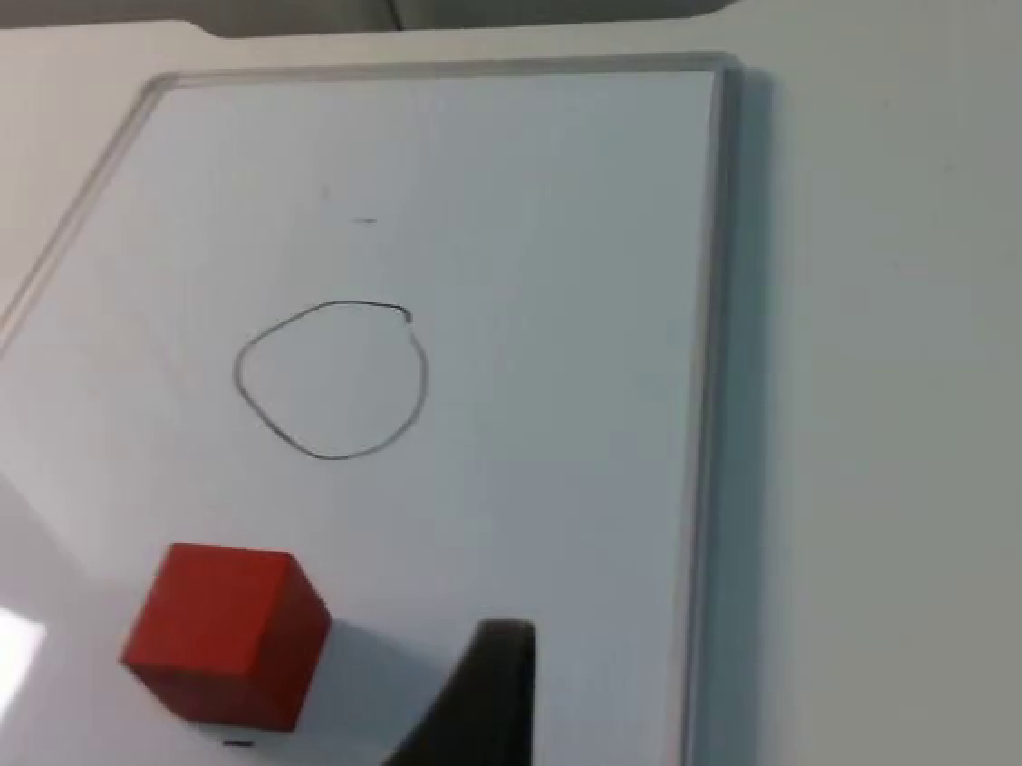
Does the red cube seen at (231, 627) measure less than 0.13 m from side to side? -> Yes.
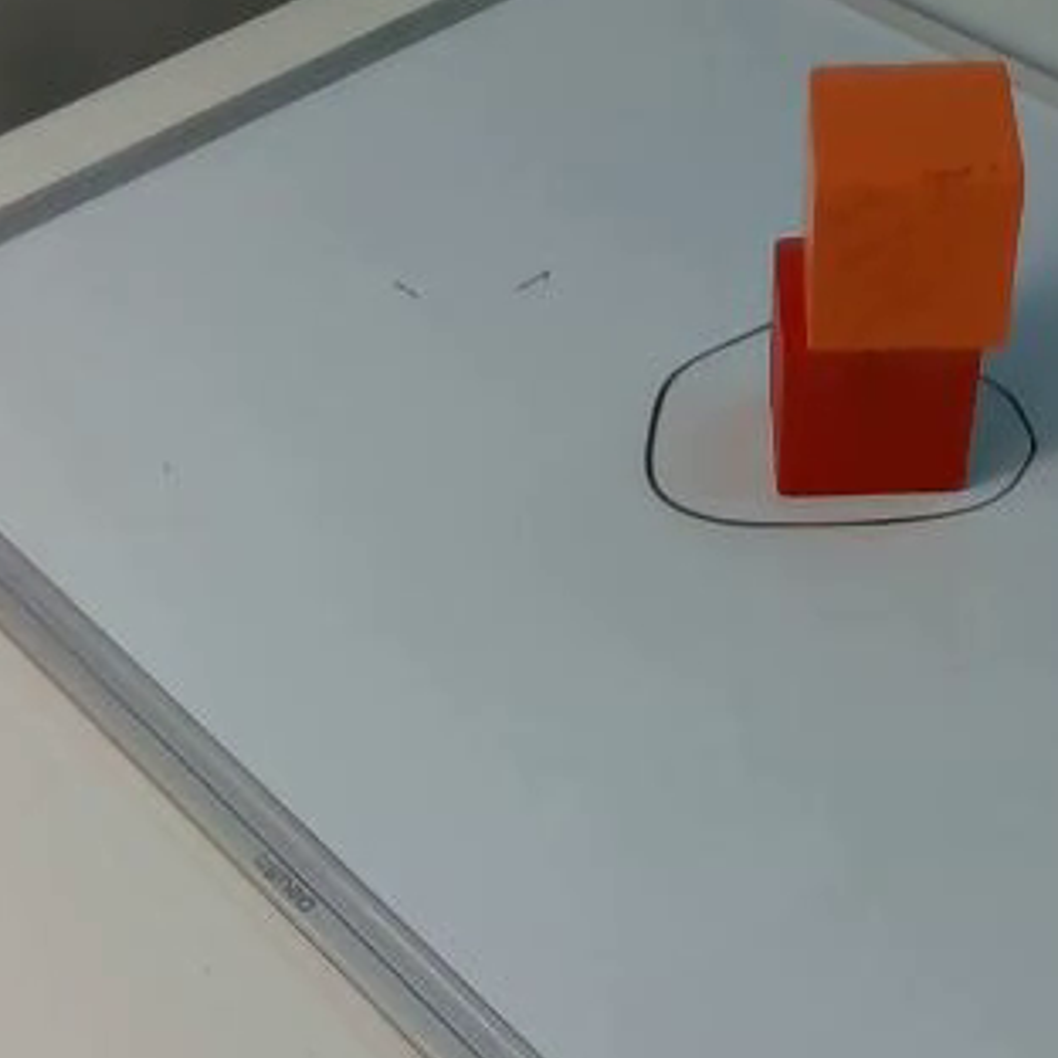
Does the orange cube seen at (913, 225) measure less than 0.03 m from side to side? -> No.
